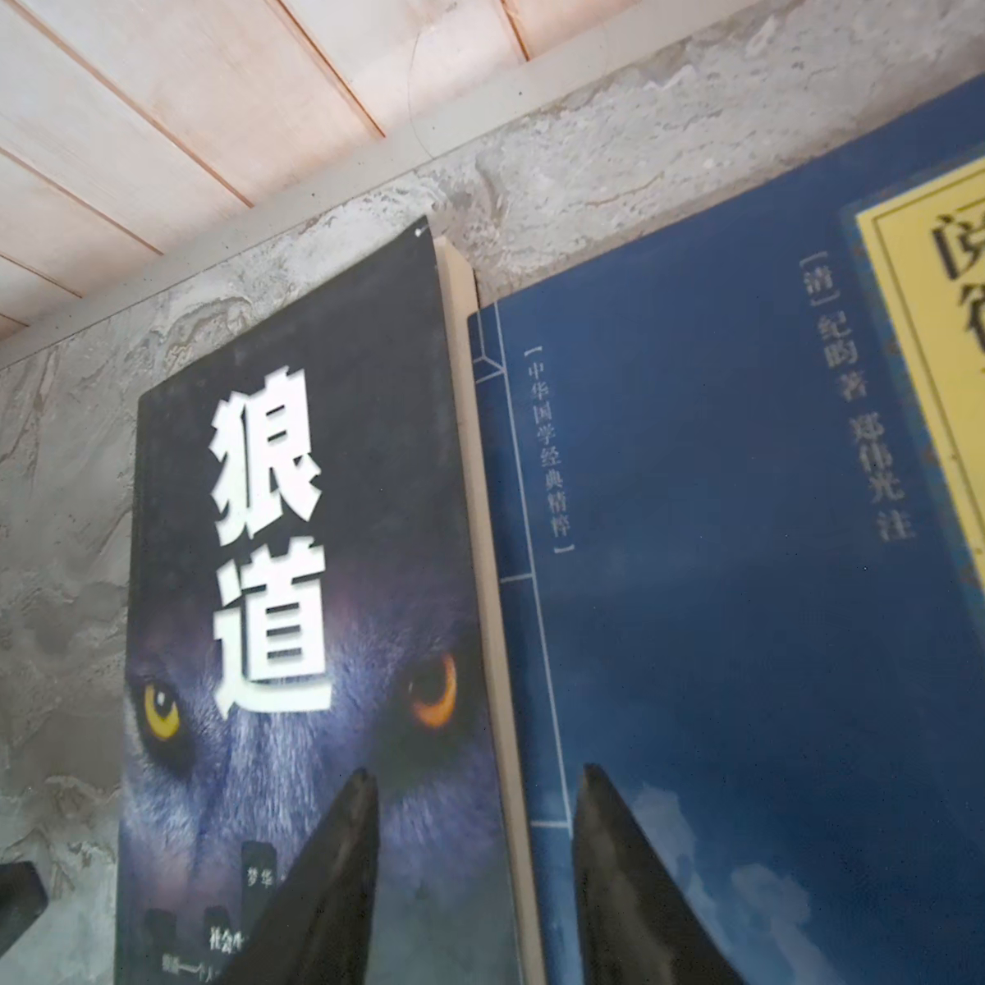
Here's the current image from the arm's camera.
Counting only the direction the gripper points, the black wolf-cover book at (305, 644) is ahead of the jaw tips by 5.7 cm.
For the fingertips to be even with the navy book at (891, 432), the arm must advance 3.2 cm.
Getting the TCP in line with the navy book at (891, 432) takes 7.4 cm to the right and 5.1 cm up.
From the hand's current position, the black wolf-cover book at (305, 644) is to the left.
